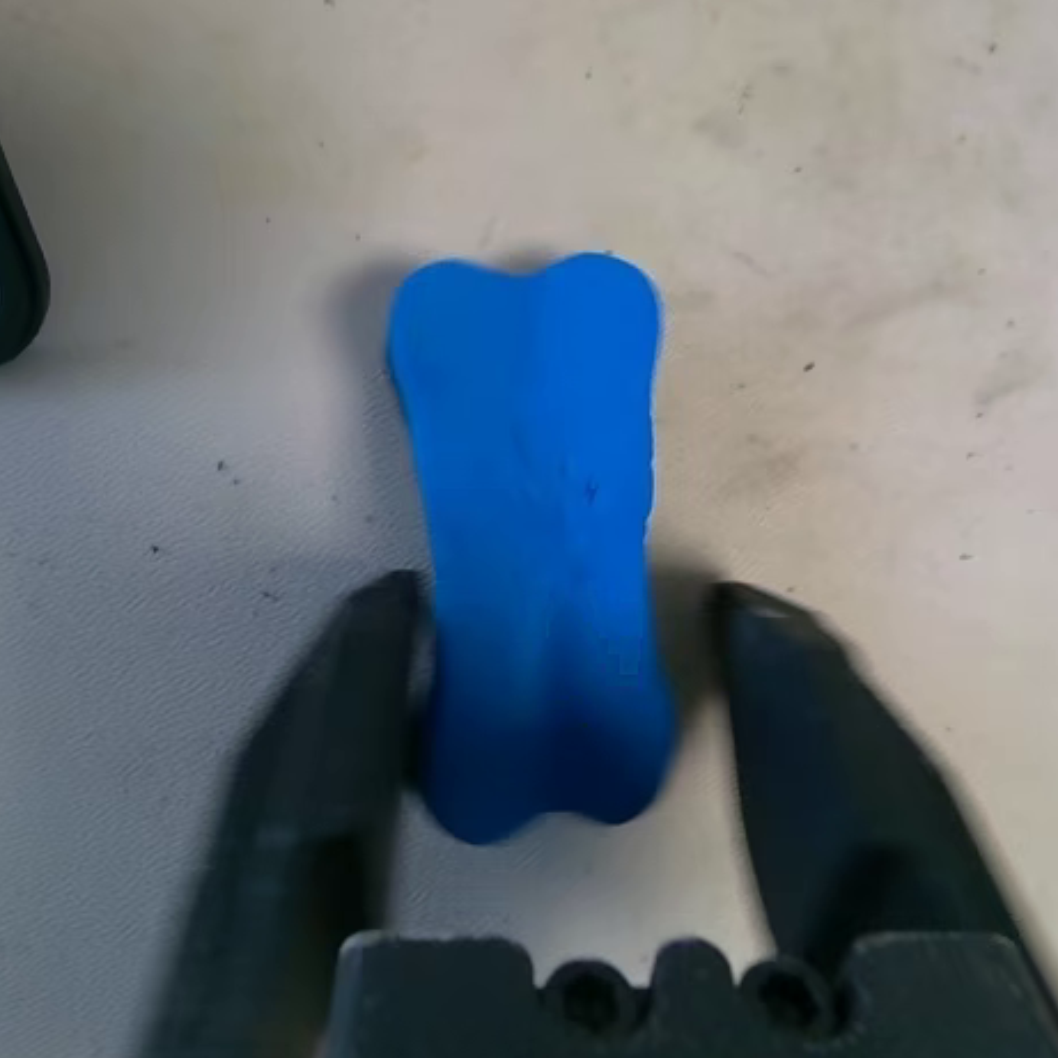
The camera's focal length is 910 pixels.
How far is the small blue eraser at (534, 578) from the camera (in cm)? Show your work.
True span ≈ 6.9 cm
Endpoints: (520, 275), (546, 813)
Span in the image = sqrt((546 - 520)^2 + (813 - 275)^2) = 539 px
Distance from the camera = focal length * true span / span in the image = 910 * 6.9 / 539 = 11.6 cm
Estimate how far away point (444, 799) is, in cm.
11.1
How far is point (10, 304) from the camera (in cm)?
12.2
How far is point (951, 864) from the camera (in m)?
0.076
